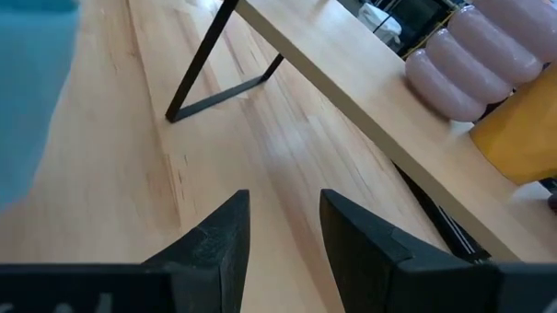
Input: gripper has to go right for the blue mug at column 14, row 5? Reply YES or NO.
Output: NO.
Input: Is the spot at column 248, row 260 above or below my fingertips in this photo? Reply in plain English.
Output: The spot at column 248, row 260 appears below the fingertips in the photo.
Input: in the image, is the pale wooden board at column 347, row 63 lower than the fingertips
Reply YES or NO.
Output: NO.
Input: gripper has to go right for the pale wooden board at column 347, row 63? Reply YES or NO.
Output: YES.
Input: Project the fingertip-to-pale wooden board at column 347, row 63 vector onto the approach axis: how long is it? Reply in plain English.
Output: Roughly 15.9 centimetres.
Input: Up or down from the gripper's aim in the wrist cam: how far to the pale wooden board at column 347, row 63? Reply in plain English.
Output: 3.6 centimetres up in the tool frame.
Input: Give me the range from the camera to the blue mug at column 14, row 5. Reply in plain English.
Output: It's about 13.5 centimetres away.
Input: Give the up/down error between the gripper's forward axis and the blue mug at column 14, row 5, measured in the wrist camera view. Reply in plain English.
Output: Nudge it 7.0 centimetres up.
